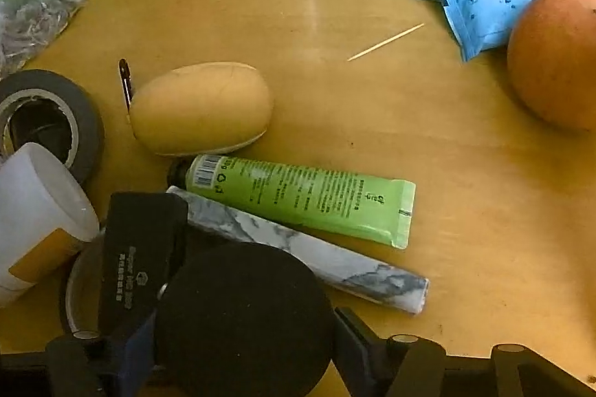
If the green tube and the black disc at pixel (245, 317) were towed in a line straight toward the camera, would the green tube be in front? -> no
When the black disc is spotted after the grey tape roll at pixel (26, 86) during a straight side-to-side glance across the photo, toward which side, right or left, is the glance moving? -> right
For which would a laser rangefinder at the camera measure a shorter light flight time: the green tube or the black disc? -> the black disc
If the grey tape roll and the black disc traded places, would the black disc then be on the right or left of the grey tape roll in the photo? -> left
